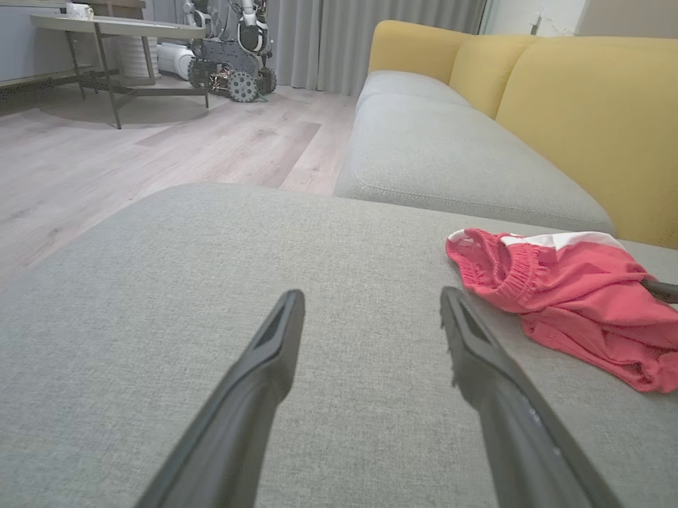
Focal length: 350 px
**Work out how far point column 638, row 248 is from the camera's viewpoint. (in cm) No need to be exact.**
44

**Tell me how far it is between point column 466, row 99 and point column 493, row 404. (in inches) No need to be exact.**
85

